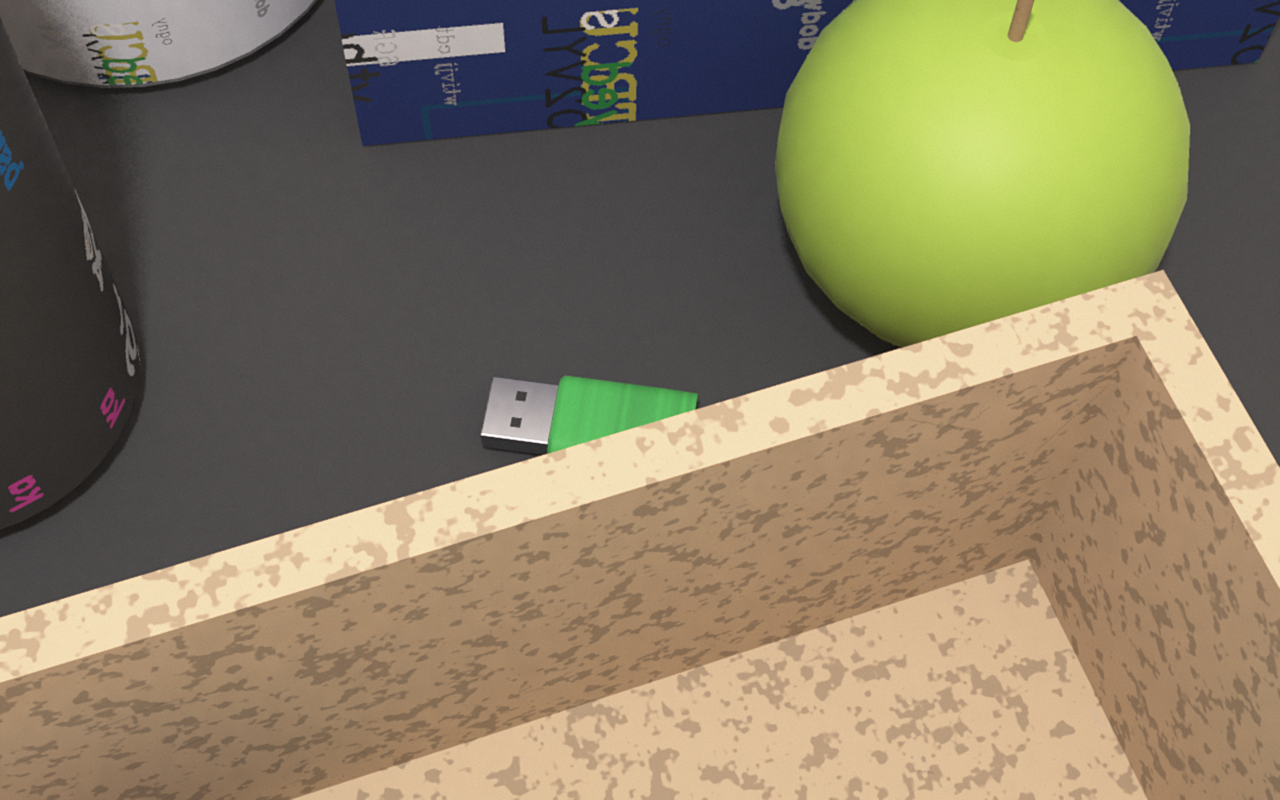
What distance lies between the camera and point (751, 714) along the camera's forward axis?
29.0cm

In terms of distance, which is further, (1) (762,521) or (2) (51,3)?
(2) (51,3)

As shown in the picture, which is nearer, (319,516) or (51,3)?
(319,516)

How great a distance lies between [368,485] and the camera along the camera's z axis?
1.027 ft

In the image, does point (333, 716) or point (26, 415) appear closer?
point (333, 716)

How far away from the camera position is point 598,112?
0.349m

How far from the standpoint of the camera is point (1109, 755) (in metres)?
0.288

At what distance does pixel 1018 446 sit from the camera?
261mm

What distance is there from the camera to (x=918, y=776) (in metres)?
0.286

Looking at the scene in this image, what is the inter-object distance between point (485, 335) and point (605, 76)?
55 millimetres

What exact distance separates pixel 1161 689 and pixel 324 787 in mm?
129

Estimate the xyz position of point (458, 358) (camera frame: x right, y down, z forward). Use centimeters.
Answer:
(-3.3, -0.7, 32.6)

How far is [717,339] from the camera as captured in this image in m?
0.329

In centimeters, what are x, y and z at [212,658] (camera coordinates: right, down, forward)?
(-5.4, 3.3, 23.0)

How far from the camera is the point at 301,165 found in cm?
34.7

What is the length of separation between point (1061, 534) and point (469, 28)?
5.37 inches

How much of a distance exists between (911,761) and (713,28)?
0.449 ft

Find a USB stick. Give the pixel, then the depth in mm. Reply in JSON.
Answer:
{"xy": [572, 412], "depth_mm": 312}
